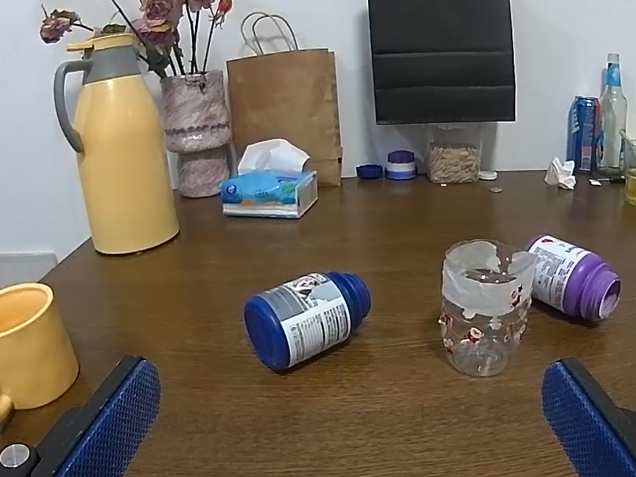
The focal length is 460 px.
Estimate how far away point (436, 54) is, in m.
0.732
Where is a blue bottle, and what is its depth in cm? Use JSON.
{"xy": [307, 319], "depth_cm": 33.5}
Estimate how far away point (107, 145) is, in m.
0.537
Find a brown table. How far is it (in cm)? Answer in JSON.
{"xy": [353, 459], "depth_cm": 26.2}
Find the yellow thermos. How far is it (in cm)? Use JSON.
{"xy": [125, 150], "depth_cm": 55.2}
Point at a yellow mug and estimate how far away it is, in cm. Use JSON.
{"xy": [11, 356], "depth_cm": 27.1}
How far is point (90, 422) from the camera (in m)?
0.076
